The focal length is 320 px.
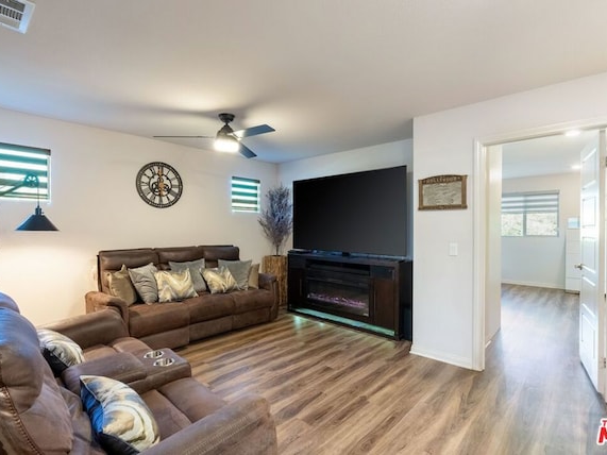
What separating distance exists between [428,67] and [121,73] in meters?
2.39

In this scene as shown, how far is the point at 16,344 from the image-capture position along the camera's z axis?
1.01 metres

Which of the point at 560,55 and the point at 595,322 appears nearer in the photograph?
the point at 560,55

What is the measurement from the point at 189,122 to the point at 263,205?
241 cm

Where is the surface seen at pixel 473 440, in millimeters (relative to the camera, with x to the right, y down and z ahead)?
(1117, 1396, 2056)

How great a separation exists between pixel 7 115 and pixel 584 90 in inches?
215

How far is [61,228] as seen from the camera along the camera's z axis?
12.3 feet

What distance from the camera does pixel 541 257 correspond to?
7123 mm

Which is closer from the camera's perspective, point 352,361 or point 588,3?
point 588,3

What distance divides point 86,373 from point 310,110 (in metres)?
2.83

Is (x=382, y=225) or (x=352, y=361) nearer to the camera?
(x=352, y=361)

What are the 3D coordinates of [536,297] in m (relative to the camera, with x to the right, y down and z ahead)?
(4.55, 1.36, 6.10)

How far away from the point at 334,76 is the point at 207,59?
970mm

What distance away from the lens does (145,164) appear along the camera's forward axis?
4.41 meters

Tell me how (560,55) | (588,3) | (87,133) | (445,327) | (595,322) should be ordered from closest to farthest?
(588,3) → (560,55) → (595,322) → (445,327) → (87,133)

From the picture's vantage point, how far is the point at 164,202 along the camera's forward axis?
15.1 feet

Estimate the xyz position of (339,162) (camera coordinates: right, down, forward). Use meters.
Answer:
(0.60, -1.08, 5.21)

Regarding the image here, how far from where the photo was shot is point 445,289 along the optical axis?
10.8 ft

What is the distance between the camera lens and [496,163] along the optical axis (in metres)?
3.86

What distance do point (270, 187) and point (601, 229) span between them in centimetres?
470

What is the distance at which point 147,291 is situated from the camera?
3662 millimetres

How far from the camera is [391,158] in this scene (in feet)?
15.0

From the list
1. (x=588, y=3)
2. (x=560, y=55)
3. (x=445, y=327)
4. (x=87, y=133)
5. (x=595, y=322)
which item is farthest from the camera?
(x=87, y=133)
